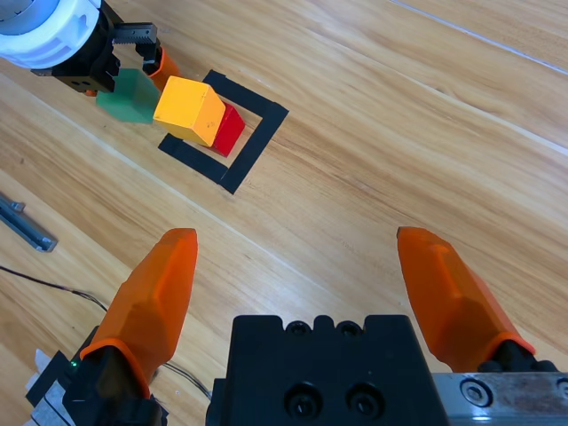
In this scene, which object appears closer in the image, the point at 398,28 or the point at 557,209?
the point at 557,209

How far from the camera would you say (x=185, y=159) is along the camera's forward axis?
0.362 meters

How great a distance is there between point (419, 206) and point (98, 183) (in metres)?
0.331

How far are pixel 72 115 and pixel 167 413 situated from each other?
0.336 meters

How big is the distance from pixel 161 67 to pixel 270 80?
0.110 meters

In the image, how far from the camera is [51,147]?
0.392m

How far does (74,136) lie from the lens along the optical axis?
38.9 cm

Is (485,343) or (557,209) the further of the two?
(557,209)

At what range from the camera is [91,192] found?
1.225 ft

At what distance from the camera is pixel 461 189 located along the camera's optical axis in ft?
1.024

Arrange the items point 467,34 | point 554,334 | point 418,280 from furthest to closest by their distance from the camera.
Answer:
point 467,34 > point 554,334 > point 418,280

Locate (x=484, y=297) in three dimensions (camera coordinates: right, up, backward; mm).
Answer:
(57, -22, -98)

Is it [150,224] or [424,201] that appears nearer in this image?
[424,201]

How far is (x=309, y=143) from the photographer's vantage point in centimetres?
34.3

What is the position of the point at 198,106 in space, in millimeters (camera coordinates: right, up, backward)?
(-69, 92, -279)

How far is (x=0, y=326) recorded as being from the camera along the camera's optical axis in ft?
1.195

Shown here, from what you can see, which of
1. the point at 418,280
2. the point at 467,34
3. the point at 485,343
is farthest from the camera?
the point at 467,34

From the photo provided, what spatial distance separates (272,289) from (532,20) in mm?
353

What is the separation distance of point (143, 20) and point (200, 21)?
71 millimetres

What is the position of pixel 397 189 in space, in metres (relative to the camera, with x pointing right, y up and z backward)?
(0.105, 0.029, -0.322)

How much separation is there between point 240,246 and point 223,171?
7.9cm

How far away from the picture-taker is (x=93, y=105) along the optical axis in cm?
39.3

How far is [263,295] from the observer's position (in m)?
0.325
